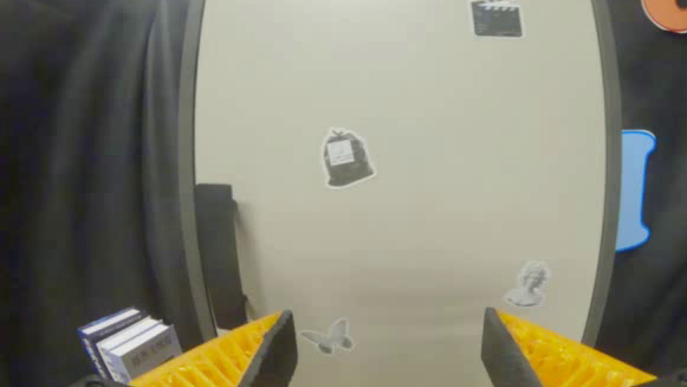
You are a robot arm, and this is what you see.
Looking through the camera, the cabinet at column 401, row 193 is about 30.3 centimetres away.
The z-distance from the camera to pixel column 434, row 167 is 29.6 centimetres.
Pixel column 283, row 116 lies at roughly 30.7 centimetres from the camera.
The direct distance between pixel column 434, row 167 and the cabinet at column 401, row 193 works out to 3.5 centimetres.
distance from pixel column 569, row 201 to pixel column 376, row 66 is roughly 20.5 centimetres
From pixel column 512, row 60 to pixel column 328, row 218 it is 21.1 centimetres.
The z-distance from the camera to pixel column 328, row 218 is 31.4 centimetres.
